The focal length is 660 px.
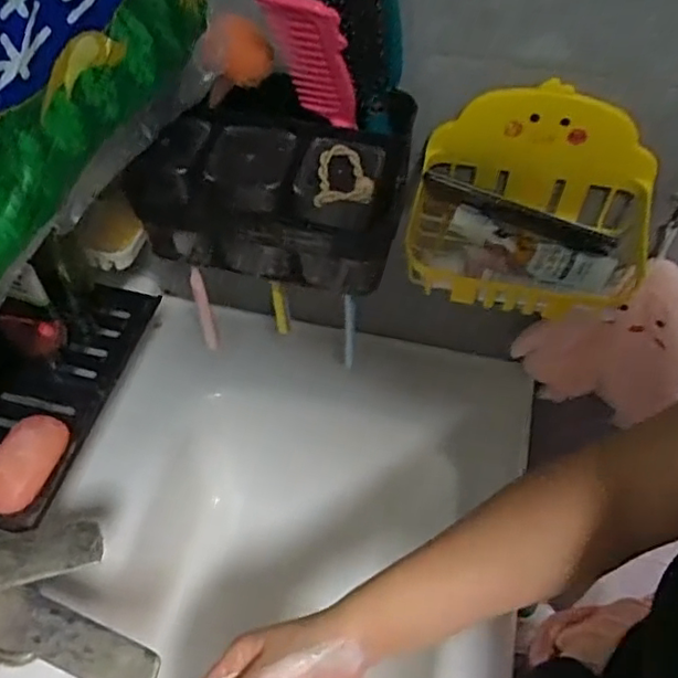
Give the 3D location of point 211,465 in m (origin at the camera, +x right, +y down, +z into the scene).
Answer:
(-0.148, 0.146, 0.766)

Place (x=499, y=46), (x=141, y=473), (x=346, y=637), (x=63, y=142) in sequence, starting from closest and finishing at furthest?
(x=63, y=142) < (x=346, y=637) < (x=499, y=46) < (x=141, y=473)

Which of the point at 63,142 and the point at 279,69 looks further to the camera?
the point at 279,69

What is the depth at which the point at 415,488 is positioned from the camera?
0.75 meters

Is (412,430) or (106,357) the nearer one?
(106,357)

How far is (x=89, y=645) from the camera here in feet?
1.54

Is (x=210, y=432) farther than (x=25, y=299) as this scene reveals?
Yes

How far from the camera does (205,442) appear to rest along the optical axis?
767mm

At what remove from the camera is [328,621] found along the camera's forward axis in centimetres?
44.9

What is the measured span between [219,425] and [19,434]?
27.2cm

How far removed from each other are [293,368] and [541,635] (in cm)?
38.3

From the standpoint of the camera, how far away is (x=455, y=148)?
1.857 feet

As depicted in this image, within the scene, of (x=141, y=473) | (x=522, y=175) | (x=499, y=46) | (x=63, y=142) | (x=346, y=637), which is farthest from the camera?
(x=141, y=473)

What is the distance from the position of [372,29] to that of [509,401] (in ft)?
1.40

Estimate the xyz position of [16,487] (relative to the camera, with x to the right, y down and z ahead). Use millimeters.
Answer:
(-246, 113, 504)

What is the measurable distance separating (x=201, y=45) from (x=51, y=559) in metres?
0.37

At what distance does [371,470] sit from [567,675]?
32.9 centimetres

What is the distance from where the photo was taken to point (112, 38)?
0.36 meters

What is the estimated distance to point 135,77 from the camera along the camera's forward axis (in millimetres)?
386

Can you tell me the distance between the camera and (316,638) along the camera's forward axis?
1.449 ft

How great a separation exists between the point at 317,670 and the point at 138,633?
0.32 m

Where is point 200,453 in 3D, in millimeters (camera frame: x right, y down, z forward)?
(-160, 132, 764)

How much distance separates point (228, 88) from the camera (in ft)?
1.67
